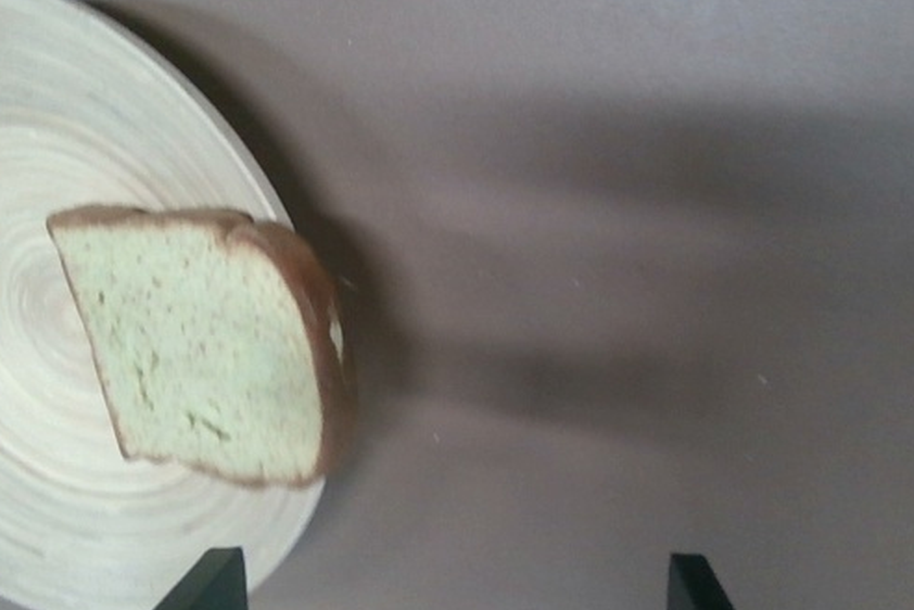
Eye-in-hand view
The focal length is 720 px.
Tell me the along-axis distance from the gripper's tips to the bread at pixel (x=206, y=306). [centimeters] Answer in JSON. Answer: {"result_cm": 11.5}
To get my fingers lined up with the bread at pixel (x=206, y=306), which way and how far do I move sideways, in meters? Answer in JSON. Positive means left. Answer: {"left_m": 0.104}
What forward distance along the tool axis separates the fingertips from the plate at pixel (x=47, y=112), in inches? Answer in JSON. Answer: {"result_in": 5.6}
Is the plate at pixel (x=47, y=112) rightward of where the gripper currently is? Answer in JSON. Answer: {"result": false}
